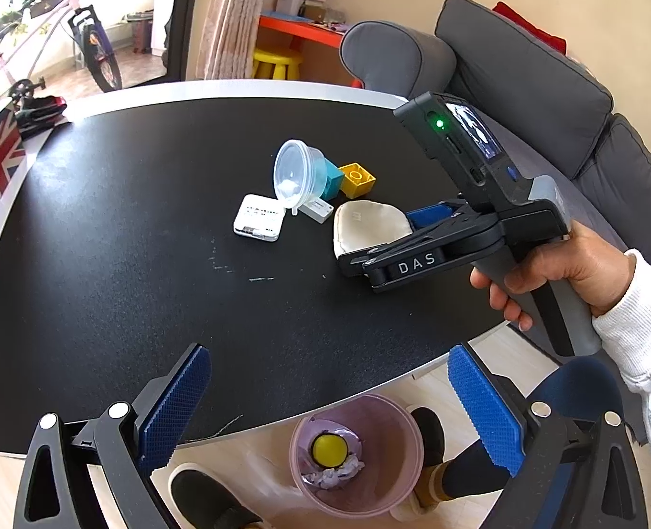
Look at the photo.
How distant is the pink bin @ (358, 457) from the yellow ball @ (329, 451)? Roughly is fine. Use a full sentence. The distance separating the yellow ball @ (329, 451) and the pink bin @ (358, 457) is roughly 7 centimeters.
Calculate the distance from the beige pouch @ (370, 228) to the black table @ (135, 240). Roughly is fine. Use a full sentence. The 3D distance between the beige pouch @ (370, 228) and the black table @ (135, 240) comes to 21 centimeters.
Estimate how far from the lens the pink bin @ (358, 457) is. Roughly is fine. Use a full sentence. The photo places the pink bin @ (358, 457) at a depth of 53 centimeters.
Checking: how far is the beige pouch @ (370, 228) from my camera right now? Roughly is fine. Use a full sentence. Looking through the camera, the beige pouch @ (370, 228) is about 26 centimeters away.
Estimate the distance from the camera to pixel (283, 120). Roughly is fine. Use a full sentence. The scene depth at pixel (283, 120) is 38 centimeters.
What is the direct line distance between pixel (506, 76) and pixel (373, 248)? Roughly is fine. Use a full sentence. Pixel (373, 248) lies at a distance from pixel (506, 76) of about 110 centimeters.
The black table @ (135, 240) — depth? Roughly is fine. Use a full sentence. The black table @ (135, 240) has a depth from the camera of 21 centimeters.
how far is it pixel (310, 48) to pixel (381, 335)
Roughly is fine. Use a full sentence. The distance from pixel (310, 48) to pixel (381, 335) is 170 centimeters.
